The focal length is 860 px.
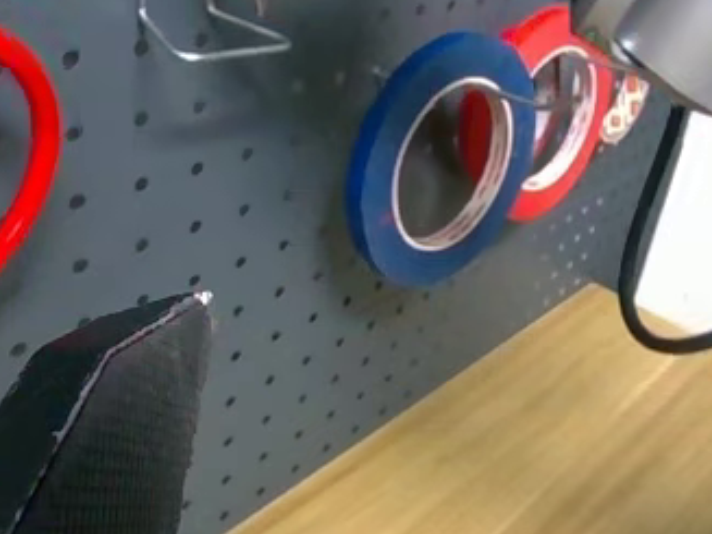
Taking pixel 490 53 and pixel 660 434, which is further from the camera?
pixel 660 434

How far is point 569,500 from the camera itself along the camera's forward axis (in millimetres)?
449

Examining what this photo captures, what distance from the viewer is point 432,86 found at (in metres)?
0.337

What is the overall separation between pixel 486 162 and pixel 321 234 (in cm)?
8.9

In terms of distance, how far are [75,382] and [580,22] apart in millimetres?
184

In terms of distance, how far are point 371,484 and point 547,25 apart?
0.808 feet

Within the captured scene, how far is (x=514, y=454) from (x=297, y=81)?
255mm

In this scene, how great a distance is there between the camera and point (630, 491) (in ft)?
1.507

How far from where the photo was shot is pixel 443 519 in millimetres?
429

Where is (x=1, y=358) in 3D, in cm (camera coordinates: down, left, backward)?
(2.9, 11.4, -28.5)

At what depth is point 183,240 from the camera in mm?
320

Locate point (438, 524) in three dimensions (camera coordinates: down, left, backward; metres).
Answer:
(0.128, -0.042, -0.426)

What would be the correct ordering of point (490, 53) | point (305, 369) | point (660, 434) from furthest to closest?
point (660, 434)
point (305, 369)
point (490, 53)

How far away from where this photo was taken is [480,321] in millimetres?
537

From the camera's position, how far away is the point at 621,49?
0.222 meters

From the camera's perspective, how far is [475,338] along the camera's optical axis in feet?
1.759

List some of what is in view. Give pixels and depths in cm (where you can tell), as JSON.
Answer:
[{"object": "blue tape", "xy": [434, 155], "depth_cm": 40.4}, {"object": "empty wire hook", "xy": [201, 25]}]

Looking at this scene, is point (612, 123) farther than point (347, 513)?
Yes
